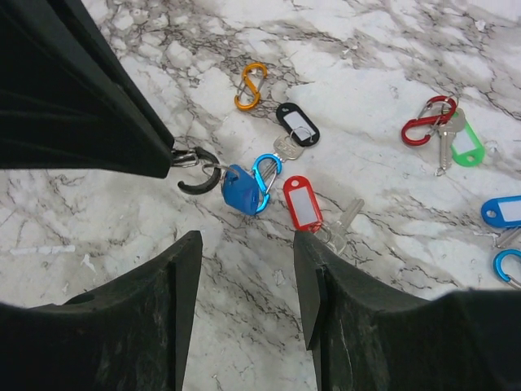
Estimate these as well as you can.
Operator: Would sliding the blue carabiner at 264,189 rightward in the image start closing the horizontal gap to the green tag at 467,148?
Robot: yes
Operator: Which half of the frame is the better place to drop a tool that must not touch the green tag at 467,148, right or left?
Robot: left
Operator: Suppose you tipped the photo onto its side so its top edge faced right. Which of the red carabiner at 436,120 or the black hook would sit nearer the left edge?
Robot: the black hook
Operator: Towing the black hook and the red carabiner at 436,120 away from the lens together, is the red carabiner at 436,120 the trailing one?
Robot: no
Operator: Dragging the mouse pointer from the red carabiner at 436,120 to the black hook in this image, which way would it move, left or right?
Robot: left
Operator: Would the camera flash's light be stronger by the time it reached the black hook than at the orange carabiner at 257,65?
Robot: yes
